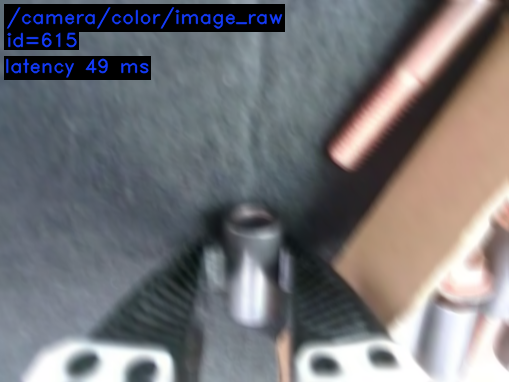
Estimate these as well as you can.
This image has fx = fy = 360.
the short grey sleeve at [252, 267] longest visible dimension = 4 centimeters
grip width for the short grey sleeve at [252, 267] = 2 centimeters
